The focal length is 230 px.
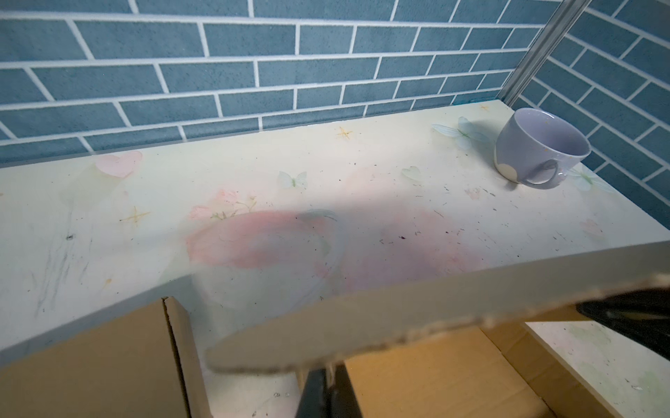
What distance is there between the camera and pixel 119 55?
0.926 ft

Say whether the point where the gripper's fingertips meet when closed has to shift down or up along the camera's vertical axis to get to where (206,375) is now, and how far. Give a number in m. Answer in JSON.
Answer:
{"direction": "down", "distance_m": 0.069}

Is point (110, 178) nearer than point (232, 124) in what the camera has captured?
Yes

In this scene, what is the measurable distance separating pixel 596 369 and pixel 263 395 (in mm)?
356

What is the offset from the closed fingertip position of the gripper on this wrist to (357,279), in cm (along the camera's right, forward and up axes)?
(3.8, 18.1, -0.6)

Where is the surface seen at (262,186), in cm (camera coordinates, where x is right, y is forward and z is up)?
(-9.0, 33.1, 5.5)

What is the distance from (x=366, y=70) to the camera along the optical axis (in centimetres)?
42.5

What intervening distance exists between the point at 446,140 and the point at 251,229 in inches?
15.85

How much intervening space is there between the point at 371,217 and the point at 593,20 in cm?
62.9

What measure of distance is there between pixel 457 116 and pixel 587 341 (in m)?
0.427

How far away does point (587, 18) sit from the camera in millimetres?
485

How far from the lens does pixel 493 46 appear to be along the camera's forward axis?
50.2 cm

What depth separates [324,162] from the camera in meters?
0.375

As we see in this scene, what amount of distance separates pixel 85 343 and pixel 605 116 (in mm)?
874

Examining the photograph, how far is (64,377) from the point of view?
0.160m

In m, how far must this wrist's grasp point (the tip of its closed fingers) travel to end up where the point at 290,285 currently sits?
0.171

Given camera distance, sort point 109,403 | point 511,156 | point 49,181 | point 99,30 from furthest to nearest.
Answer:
point 511,156 > point 49,181 > point 99,30 > point 109,403

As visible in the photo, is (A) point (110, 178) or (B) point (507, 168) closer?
(A) point (110, 178)

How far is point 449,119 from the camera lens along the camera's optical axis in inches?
19.77

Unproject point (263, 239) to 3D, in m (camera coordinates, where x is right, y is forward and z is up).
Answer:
(-0.076, 0.286, -0.013)

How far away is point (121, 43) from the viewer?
275 millimetres

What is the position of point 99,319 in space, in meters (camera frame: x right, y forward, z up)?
(-0.211, 0.218, -0.078)

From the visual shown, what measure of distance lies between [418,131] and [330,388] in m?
0.482

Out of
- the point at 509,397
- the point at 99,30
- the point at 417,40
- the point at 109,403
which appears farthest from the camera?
the point at 417,40

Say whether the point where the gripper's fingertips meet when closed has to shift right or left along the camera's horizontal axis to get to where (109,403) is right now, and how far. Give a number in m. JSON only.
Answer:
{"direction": "left", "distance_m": 0.145}

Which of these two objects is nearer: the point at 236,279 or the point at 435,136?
the point at 236,279

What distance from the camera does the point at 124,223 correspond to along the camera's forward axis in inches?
10.77
